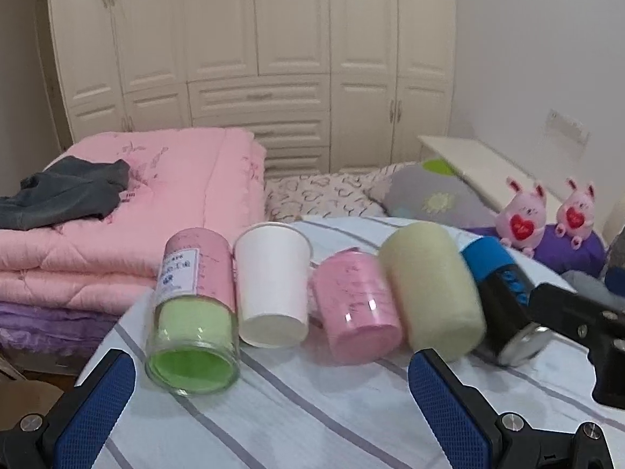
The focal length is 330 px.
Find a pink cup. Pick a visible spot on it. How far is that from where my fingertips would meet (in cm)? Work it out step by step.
Where the fingertips would meet: at (269, 342), depth ≈ 13.1 cm
Pink cup: at (355, 306), depth ≈ 22.5 cm
Ahead = object depth - fingertip depth = 22.5 - 13.1 = 9.4 cm
Right of the fingertips ≈ 6.0 cm
Down from the fingertips ≈ 0.1 cm
Total distance = √(ahead² + right² + down²) = √(9.4² + 6.0² + 0.1²) = 11.2 cm
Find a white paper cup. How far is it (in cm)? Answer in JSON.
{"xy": [272, 284], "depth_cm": 24.7}
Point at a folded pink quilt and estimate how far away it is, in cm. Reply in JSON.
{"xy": [148, 209], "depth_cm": 81.1}
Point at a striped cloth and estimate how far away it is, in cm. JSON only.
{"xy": [277, 467], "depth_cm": 18.3}
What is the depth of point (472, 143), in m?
1.450
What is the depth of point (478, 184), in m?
1.045
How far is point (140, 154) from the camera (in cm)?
109.3
